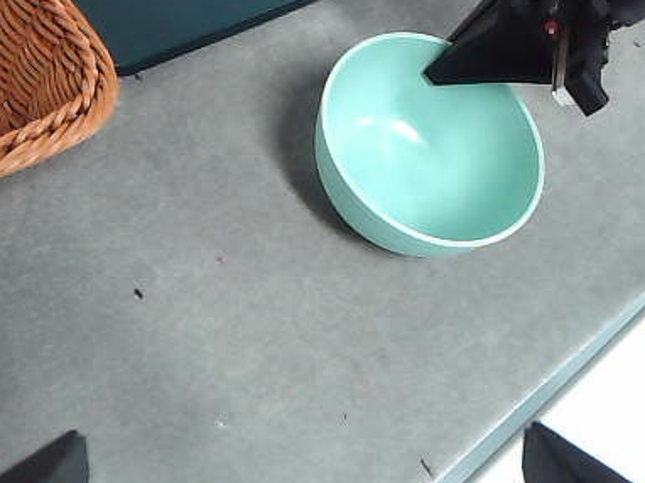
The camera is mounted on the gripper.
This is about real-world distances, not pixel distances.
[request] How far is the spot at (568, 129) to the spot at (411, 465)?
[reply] 0.245 m
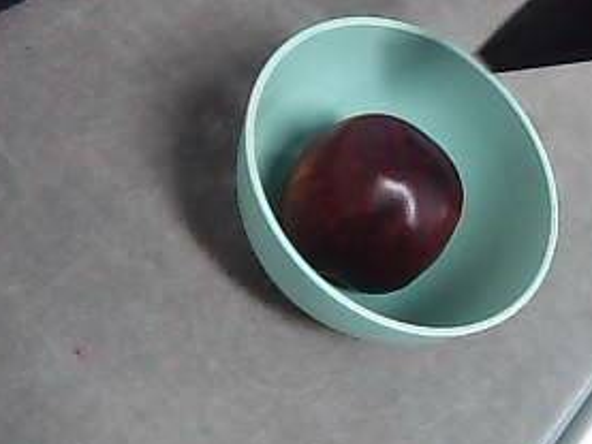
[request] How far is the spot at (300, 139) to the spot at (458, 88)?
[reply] 0.063 m
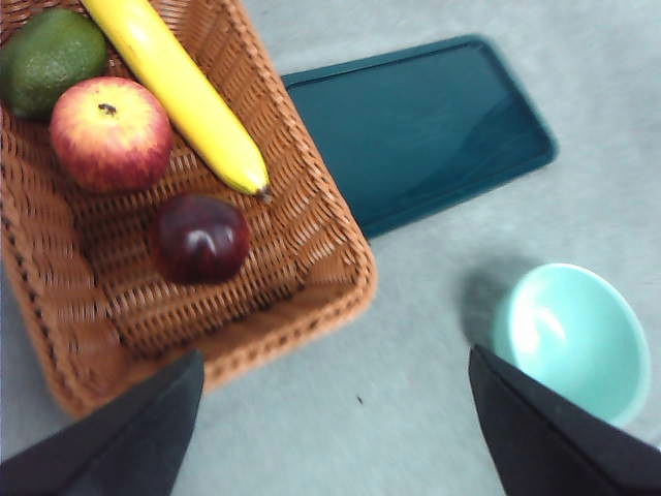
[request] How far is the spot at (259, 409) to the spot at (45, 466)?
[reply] 0.257 m
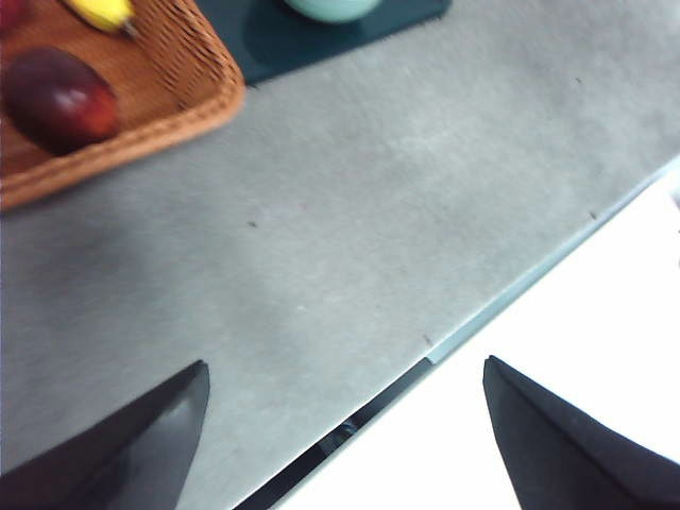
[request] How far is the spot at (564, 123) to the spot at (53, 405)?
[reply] 0.497 m
